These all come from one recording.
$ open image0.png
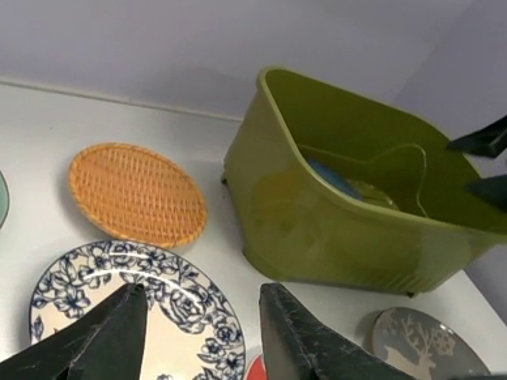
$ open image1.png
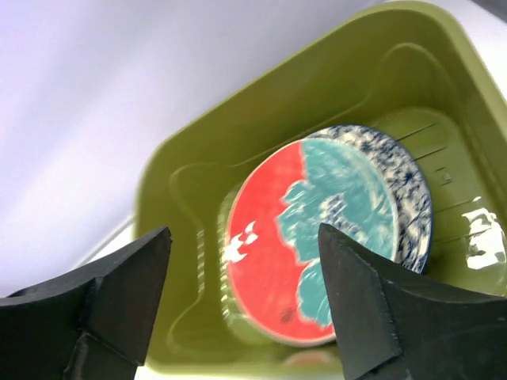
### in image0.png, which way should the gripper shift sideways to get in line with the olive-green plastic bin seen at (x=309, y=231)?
Right

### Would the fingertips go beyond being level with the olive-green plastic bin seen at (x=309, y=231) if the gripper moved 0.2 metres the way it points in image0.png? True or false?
False

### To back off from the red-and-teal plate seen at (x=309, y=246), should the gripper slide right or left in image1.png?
Left

